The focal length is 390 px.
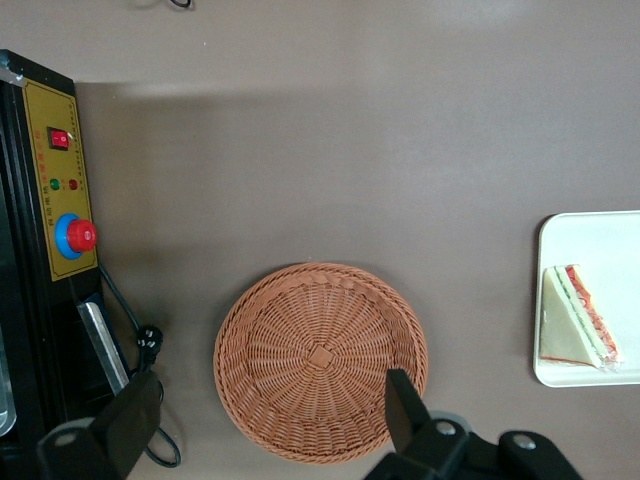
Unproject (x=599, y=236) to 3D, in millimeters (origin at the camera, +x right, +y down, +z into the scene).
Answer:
(403, -13, 562)

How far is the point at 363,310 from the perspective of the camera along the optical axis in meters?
0.56

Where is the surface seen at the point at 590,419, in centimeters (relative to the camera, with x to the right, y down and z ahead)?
(41.8, 27.3, 60.3)

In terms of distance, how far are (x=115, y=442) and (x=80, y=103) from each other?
562 mm

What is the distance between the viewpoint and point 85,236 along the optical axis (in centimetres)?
48.1

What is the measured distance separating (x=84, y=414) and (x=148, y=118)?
1.322 ft

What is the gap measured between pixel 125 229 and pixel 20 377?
0.715 feet

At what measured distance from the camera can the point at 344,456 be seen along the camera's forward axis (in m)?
0.55

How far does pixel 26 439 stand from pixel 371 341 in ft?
1.43

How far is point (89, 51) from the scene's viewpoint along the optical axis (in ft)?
1.72

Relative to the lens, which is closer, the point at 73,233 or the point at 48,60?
the point at 73,233

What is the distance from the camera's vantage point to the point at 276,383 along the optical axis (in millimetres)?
577

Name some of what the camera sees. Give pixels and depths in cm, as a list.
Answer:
- basket (320, 361): 56.9 cm
- tray (590, 241): 56.2 cm
- sandwich (577, 320): 51.2 cm

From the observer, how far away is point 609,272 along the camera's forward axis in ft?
1.87

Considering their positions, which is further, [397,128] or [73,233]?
[397,128]

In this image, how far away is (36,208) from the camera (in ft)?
1.40

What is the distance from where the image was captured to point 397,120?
0.54 meters
